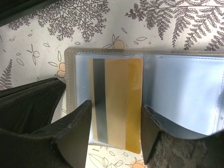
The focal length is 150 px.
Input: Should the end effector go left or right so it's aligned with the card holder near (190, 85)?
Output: Relative to the gripper, the card holder near (190, 85) is on the right.
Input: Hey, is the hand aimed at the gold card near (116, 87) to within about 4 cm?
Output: Yes
